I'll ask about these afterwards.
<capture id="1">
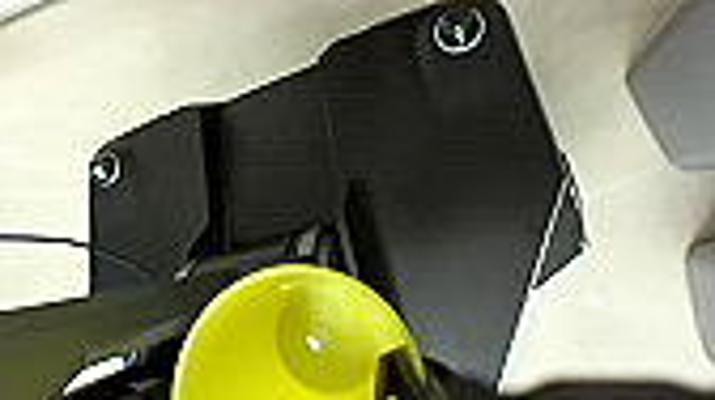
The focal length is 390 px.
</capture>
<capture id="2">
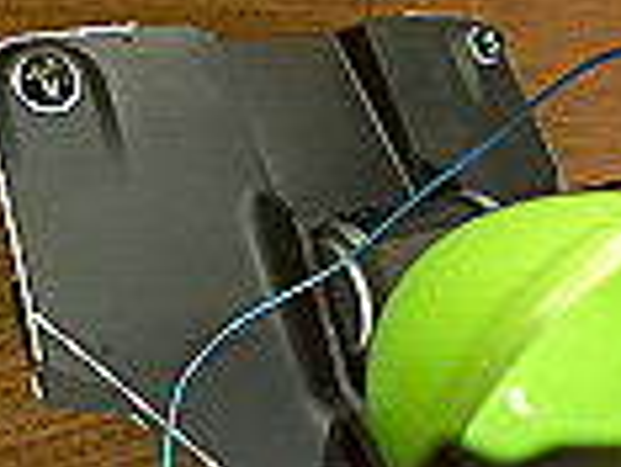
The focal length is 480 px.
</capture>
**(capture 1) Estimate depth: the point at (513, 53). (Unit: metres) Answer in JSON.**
{"estimate_m": 0.424}

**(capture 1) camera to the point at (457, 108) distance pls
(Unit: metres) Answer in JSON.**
{"estimate_m": 0.432}

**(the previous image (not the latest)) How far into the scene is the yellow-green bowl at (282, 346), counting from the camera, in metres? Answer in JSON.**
{"estimate_m": 0.169}

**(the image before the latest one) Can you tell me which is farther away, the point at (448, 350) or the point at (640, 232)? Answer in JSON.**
{"estimate": "point at (640, 232)"}

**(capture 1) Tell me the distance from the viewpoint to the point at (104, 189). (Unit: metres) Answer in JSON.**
{"estimate_m": 0.597}

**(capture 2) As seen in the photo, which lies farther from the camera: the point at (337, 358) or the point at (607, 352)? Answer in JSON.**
{"estimate": "point at (337, 358)"}

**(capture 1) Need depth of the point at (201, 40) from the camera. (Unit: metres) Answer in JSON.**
{"estimate_m": 0.922}

